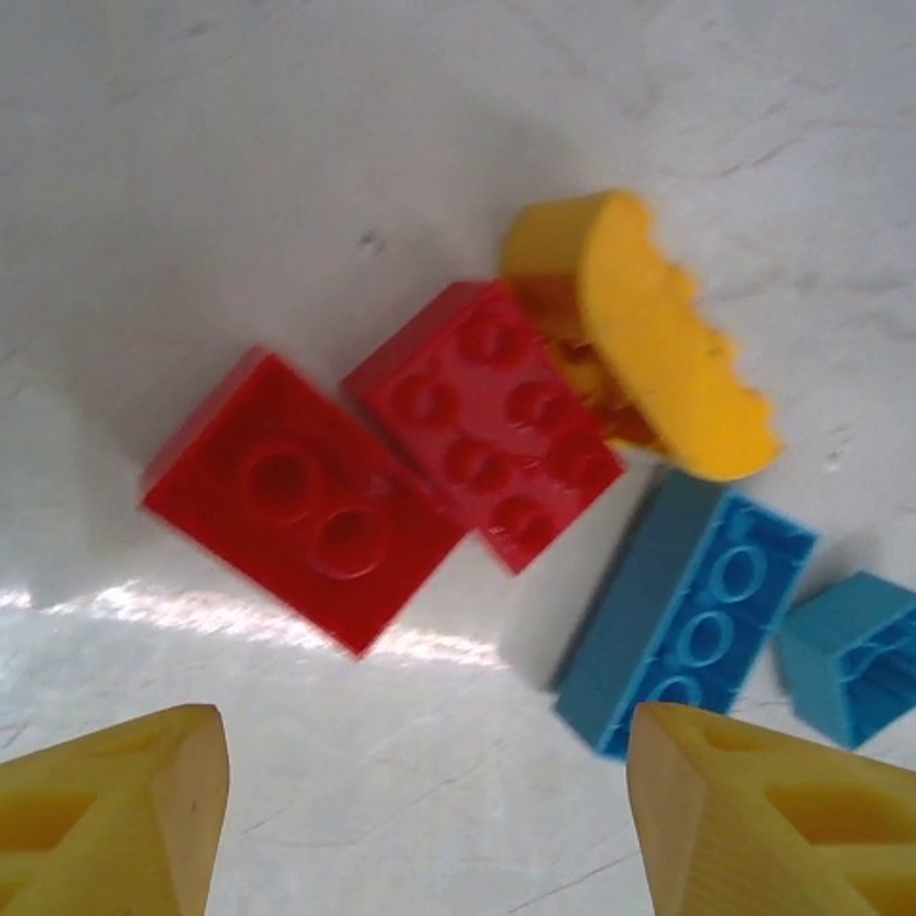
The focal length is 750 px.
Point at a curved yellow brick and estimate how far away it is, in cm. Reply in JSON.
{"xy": [642, 333], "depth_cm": 12.9}
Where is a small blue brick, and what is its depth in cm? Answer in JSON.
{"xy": [855, 655], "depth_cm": 19.7}
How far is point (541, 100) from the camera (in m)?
0.147
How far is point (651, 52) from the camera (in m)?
0.153
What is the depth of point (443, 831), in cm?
17.9
